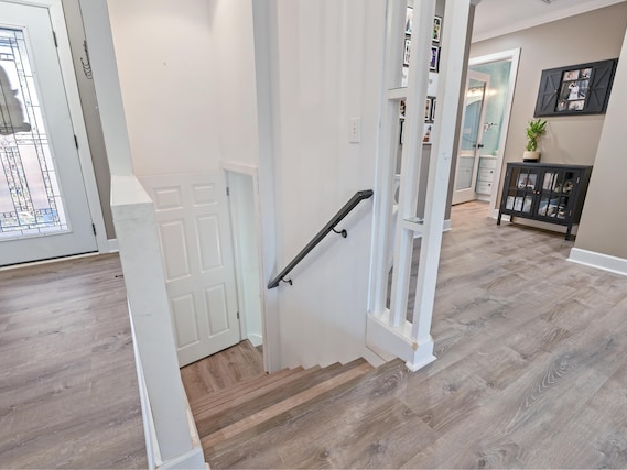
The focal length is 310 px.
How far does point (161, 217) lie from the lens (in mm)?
3112

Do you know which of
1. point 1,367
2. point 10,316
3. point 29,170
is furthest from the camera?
point 29,170

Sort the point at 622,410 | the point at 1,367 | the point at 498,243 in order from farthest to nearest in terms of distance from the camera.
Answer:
the point at 498,243 → the point at 1,367 → the point at 622,410

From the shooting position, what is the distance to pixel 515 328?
6.32 feet

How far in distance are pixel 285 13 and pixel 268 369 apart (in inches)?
120

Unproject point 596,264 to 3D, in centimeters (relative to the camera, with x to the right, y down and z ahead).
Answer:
(258, 27, 285)

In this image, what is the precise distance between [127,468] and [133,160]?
8.50 ft

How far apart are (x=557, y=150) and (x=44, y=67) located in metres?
5.48

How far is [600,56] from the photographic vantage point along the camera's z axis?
11.4 feet

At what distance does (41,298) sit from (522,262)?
13.4 feet

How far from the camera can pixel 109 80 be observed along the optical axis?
172 cm

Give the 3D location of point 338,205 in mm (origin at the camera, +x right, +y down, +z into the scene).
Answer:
(154, -183, 1902)

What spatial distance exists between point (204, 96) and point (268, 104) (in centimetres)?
114

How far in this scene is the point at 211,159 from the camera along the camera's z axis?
3327mm

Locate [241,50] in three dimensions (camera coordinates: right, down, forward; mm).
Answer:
(-578, -1492, 2502)

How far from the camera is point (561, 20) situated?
12.3 feet

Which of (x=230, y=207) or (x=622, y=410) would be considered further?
(x=230, y=207)

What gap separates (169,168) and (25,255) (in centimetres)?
151

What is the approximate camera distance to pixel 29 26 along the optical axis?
8.35 ft

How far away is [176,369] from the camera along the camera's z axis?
1055mm

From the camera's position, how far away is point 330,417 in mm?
1311

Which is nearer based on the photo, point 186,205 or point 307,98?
point 307,98
